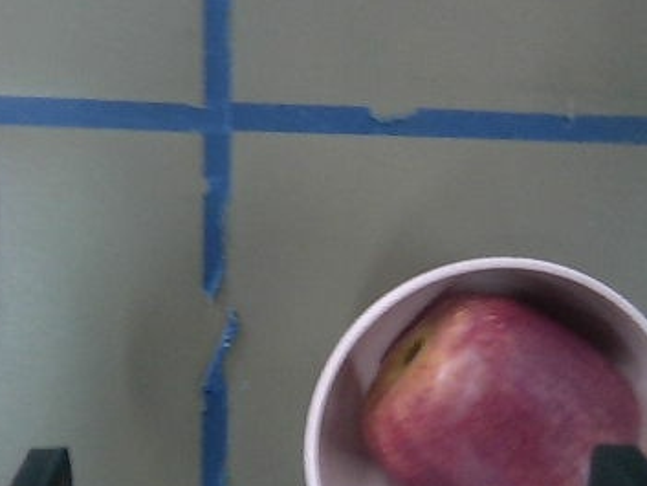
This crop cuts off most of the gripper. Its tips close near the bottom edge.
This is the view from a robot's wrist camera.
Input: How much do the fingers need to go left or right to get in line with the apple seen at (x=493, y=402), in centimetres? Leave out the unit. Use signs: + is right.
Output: 5.5
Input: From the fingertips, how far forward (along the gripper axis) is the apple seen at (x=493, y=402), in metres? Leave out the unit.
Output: 0.099
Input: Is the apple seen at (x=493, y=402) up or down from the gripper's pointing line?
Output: down
